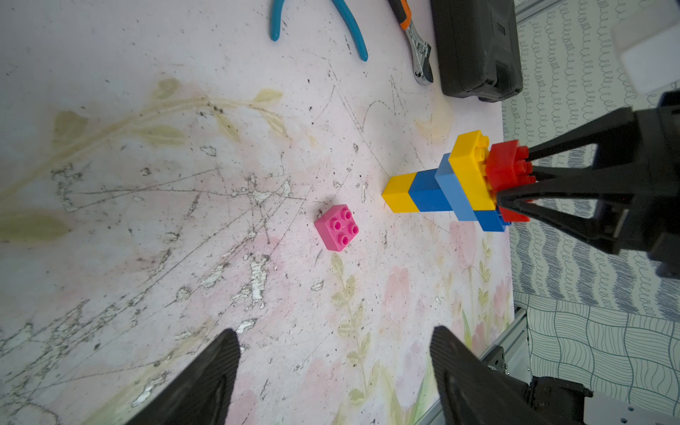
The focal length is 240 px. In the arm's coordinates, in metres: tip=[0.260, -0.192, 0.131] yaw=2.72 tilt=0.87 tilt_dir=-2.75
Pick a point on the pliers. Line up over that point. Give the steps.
Pliers: pixel (360, 49)
Going straight down, the gripper lands at: (240, 291)
Offset right in the picture: about 0.118 m
Offset up in the picture: about 0.239 m
Picture right, in the arm's axes = (cos(yaw), sin(yaw)) = (cos(2.72), sin(2.72)) = (-0.912, 0.409)
Picture up, in the arm's axes = (-sin(yaw), cos(yaw)) = (-0.409, -0.912)
Move = offset right * picture right + offset up * picture up = 0.118 * (-0.912, 0.409) + 0.239 * (-0.409, -0.912) = (-0.205, -0.170) m
New position = tip + move = (0.260, -0.192) + (-0.205, -0.170) = (0.055, -0.362) m
Length of the move = sqrt((-0.205)^2 + (-0.170)^2) = 0.266 m
Lined up to begin with (within 0.02 m)? 0.266 >= 0.02, so no
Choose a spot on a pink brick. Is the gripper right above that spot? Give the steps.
Pink brick: pixel (336, 226)
Going straight down, the gripper lands at: (240, 291)
Offset right in the picture: about 0.078 m
Offset up in the picture: about 0.048 m
Picture right, in the arm's axes = (cos(yaw), sin(yaw)) = (cos(2.72), sin(2.72)) = (-0.912, 0.409)
Picture up, in the arm's axes = (-sin(yaw), cos(yaw)) = (-0.409, -0.912)
Move = offset right * picture right + offset up * picture up = 0.078 * (-0.912, 0.409) + 0.048 * (-0.409, -0.912) = (-0.091, -0.012) m
New position = tip + move = (0.260, -0.192) + (-0.091, -0.012) = (0.169, -0.204) m
Length of the move = sqrt((-0.091)^2 + (-0.012)^2) = 0.092 m
Lined up (within 0.02 m)? 0.092 >= 0.02, so no
